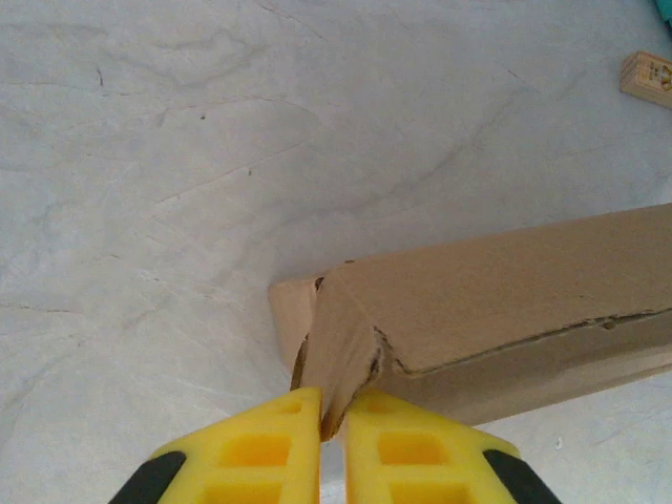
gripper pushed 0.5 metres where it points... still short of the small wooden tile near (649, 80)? no
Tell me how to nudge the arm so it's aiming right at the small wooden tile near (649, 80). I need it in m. right by 0.256 metres, then up by 0.054 metres
